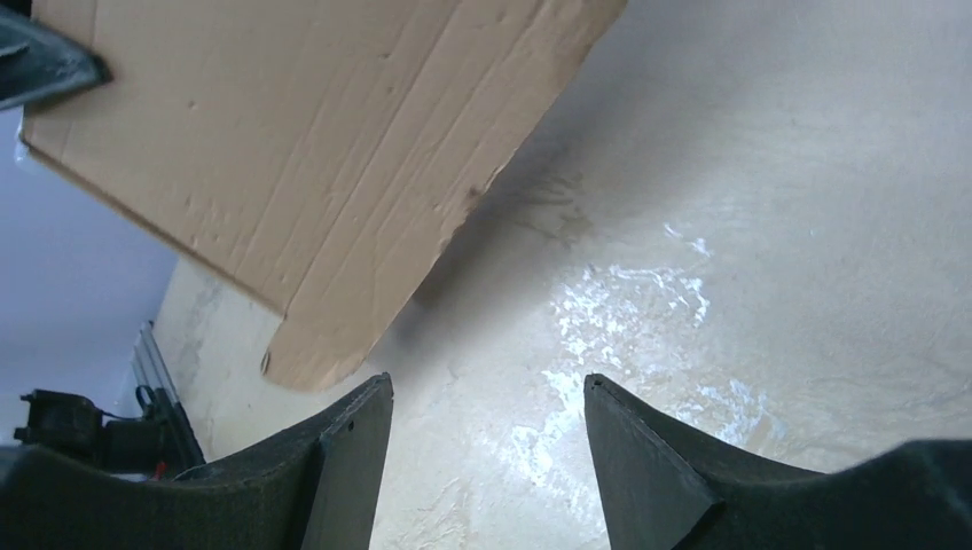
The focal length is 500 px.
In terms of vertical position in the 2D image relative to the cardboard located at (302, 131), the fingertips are further down.
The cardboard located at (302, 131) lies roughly 0.178 meters from the fingertips.
